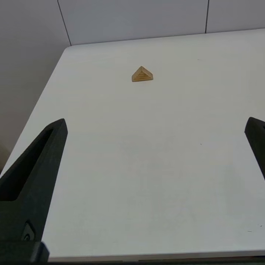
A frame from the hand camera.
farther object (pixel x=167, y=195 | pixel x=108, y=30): Pixel x=108, y=30.
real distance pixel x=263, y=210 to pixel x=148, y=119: 235 millimeters.
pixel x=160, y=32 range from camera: 686 millimeters.
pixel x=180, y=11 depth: 646 millimeters.
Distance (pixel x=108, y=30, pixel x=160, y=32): 150 millimeters.
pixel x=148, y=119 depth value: 437 millimeters.
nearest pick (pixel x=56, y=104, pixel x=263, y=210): Pixel x=263, y=210.
